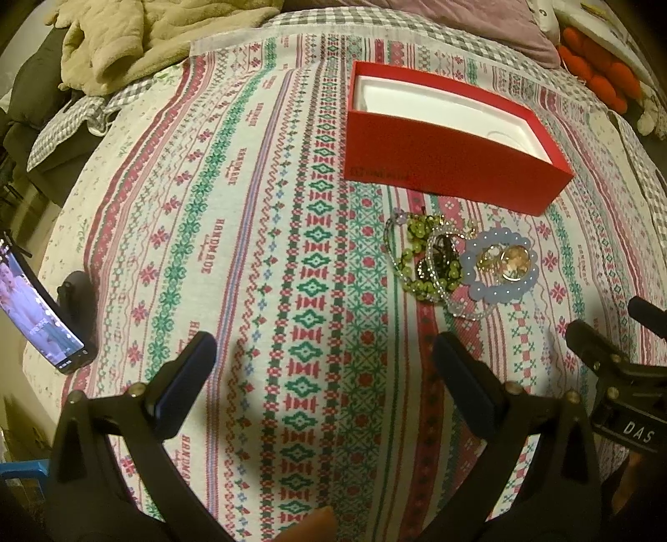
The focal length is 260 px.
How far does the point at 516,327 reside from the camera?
12.6 cm

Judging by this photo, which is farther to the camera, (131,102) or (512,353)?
(131,102)

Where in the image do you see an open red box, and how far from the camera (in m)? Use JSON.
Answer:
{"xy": [450, 167], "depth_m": 0.147}

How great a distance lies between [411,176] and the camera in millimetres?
162

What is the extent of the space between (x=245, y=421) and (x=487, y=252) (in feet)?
0.593

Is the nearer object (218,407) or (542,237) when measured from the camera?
(218,407)

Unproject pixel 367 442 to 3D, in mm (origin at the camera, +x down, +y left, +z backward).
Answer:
(91, -23, -105)

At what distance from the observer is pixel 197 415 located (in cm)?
11.1

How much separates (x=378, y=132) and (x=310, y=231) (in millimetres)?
73

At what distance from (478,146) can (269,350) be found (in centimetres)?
17.0

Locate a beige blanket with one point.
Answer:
[125,45]

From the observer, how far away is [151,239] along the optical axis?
162mm

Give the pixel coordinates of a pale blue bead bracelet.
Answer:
[496, 266]

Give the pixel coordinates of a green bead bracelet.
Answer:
[417,258]

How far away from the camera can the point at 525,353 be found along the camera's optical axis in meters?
0.117

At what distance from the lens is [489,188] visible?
15.4 centimetres

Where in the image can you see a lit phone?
(37, 304)

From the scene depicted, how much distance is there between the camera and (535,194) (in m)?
0.144

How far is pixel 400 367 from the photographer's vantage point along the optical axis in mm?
121

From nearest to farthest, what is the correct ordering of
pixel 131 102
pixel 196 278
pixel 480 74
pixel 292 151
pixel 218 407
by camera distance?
pixel 218 407 < pixel 196 278 < pixel 292 151 < pixel 480 74 < pixel 131 102

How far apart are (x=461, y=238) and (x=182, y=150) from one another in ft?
0.827

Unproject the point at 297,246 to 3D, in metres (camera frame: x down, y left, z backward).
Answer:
(-0.010, 0.015, -0.154)
